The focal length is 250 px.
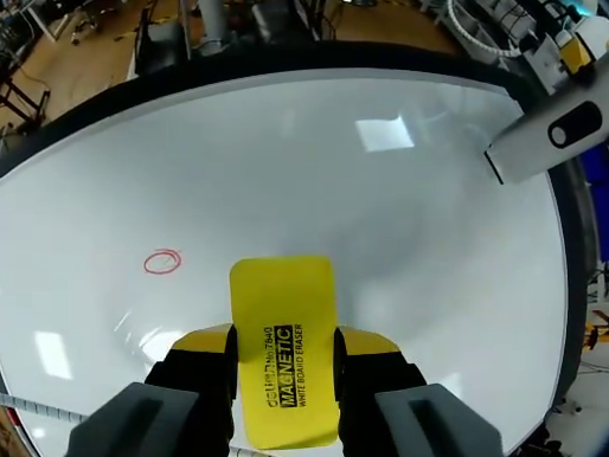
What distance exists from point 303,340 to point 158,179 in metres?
0.170

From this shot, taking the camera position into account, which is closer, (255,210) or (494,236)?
(255,210)

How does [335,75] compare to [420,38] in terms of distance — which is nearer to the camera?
[335,75]

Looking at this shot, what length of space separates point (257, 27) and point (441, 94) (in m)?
0.950

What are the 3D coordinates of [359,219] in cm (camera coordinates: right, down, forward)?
(4.3, -0.7, 19.1)

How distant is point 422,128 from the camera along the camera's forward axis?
215 mm

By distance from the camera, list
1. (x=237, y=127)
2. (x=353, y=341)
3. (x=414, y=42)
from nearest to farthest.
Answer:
(x=353, y=341), (x=237, y=127), (x=414, y=42)

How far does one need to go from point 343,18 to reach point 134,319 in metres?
1.835

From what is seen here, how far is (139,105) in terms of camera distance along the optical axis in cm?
18.9

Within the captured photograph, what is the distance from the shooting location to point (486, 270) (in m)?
0.198

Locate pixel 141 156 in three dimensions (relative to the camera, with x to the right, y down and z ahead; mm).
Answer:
(-143, -63, 180)

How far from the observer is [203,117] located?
19.2 centimetres

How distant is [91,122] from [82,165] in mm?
56

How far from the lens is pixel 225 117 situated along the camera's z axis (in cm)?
19.4

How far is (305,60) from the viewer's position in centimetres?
21.7

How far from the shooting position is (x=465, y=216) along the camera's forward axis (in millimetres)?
204

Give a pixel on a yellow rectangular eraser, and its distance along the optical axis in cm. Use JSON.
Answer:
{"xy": [282, 328], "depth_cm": 9.6}

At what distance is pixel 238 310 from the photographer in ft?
0.325
